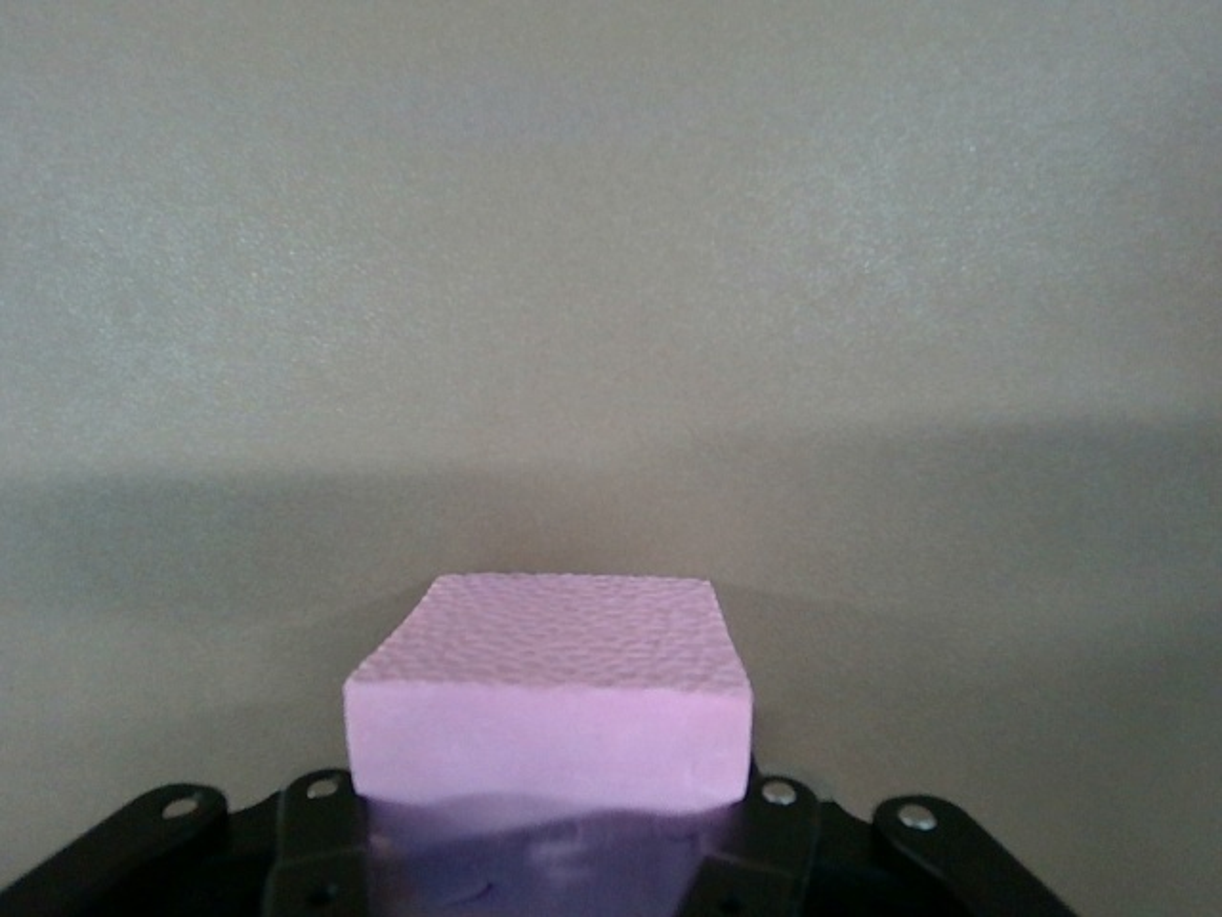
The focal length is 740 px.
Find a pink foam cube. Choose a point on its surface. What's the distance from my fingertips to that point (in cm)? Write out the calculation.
Where the fingertips would meet: at (570, 746), depth ≈ 16.4 cm
Pink foam cube: at (550, 692), depth ≈ 10.4 cm
Forward = object depth − fingertip depth = 10.4 − 16.4 = -6.0 cm
Right of the fingertips ≈ 0.1 cm
Down from the fingertips ≈ -3.1 cm
Distance = √(forward² + right² + down²) = √((-6.0)² + 0.1² + (-3.1)²) = 6.8 cm
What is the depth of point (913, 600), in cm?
16.3
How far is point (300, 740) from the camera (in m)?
0.167
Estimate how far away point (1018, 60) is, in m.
0.149
